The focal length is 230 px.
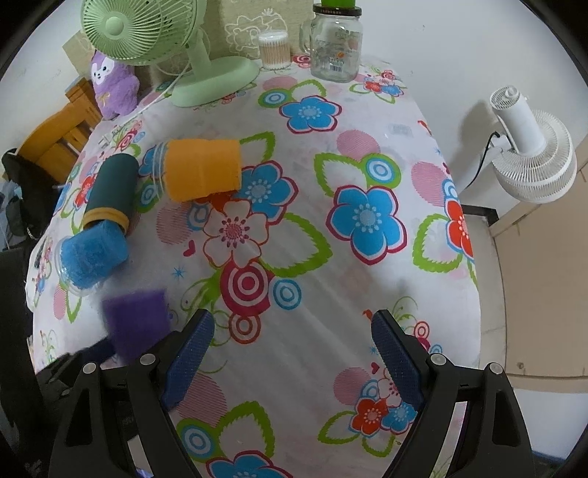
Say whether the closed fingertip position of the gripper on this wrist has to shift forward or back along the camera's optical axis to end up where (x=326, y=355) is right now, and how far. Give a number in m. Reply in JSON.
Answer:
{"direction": "forward", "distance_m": 0.045}

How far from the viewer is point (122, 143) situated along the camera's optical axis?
0.970ft

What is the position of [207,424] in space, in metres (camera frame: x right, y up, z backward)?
(-0.080, -0.164, -0.157)

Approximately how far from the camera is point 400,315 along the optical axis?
0.587 feet

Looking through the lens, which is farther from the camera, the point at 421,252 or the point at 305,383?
the point at 421,252

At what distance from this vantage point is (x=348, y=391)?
0.162 meters

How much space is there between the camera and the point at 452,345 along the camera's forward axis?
0.537ft

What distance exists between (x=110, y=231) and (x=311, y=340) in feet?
0.764

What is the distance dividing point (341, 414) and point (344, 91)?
415 mm

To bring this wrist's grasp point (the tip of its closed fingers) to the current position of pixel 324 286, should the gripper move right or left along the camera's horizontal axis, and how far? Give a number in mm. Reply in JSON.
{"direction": "right", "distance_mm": 27}

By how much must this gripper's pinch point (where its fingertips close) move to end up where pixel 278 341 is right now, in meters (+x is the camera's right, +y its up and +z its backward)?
(-0.013, -0.039, -0.051)

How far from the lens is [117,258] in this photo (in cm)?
18.9

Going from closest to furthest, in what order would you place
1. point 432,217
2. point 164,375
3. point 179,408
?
point 164,375 → point 179,408 → point 432,217

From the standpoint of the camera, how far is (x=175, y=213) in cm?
23.0

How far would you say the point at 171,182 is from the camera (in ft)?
0.588

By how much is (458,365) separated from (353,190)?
8.31 inches

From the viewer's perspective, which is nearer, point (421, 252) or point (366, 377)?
point (366, 377)

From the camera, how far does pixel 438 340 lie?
167 mm

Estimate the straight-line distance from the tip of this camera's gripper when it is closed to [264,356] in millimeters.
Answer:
75

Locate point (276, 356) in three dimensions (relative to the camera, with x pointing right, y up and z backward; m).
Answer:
(-0.014, -0.089, -0.176)

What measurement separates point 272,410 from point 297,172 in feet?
0.769

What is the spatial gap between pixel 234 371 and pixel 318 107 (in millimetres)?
332

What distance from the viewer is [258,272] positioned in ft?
0.657

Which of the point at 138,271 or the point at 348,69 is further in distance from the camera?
the point at 348,69

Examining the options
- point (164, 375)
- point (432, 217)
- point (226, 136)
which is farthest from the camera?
point (226, 136)

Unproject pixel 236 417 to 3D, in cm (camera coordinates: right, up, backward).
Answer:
(-5.1, -15.0, -15.9)

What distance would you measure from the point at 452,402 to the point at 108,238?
0.929 feet
